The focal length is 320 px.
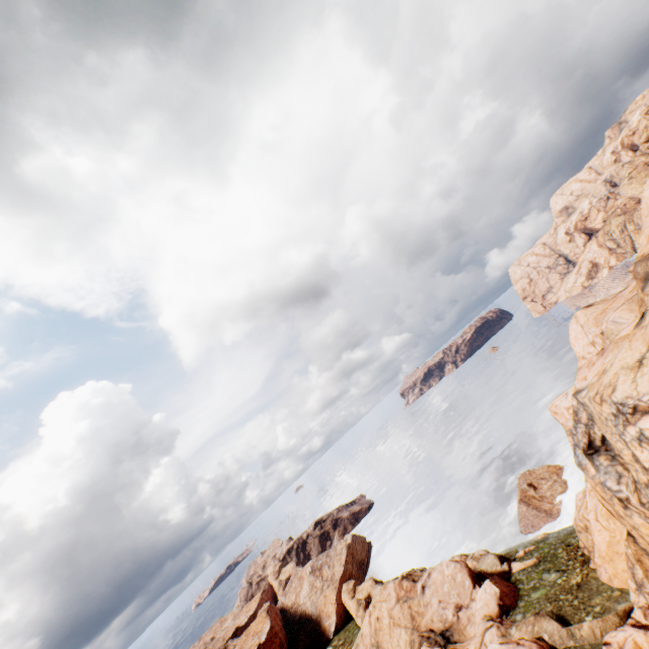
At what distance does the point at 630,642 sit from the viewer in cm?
2106

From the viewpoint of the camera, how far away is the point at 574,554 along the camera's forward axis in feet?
120

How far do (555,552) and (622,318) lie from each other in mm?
29117

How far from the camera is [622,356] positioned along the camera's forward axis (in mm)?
17781

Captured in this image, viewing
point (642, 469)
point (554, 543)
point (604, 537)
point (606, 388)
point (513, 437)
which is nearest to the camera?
point (642, 469)

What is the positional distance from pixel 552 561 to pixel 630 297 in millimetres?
31257

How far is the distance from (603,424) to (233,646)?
8788cm

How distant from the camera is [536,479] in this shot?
55.9 m

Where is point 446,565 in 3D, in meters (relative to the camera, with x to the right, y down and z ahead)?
(16.12, 31.77, 42.81)

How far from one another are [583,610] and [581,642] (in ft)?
12.5

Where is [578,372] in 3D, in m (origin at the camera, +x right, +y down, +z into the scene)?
(17.39, 3.30, 22.22)

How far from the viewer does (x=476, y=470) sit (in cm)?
7806

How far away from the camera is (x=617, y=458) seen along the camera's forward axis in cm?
1962

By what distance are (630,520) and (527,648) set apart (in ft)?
32.1

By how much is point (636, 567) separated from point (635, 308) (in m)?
22.3

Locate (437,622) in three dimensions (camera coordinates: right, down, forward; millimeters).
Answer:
(13219, 34796, 37938)

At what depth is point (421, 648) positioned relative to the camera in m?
34.0

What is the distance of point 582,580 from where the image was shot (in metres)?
31.9

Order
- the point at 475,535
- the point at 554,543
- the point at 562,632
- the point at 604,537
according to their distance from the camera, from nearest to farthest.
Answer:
the point at 562,632, the point at 604,537, the point at 554,543, the point at 475,535

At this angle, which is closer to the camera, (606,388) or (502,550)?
(606,388)

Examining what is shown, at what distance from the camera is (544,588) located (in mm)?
34500

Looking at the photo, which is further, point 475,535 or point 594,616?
point 475,535

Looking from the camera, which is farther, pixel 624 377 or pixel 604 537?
pixel 604 537
